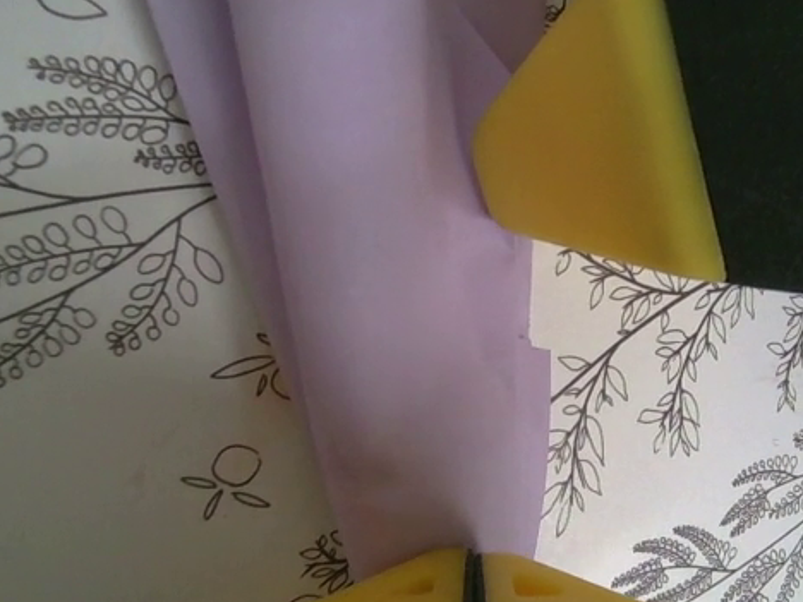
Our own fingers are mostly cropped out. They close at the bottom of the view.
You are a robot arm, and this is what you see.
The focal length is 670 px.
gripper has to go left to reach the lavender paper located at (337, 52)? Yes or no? yes
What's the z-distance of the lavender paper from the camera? 8.2 centimeters
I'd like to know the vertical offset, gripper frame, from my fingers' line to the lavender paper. up: 6.8 centimeters
